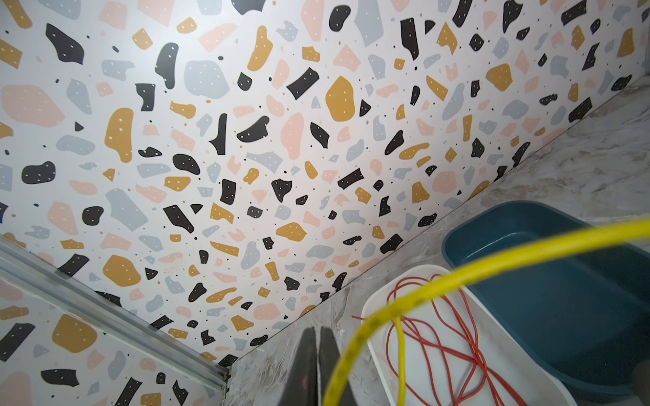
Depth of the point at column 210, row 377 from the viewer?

55 cm.

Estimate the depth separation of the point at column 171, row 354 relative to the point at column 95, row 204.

12 cm.

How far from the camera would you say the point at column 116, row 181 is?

37 cm.

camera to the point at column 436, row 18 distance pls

38 cm.

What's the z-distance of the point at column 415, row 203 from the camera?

52 cm.

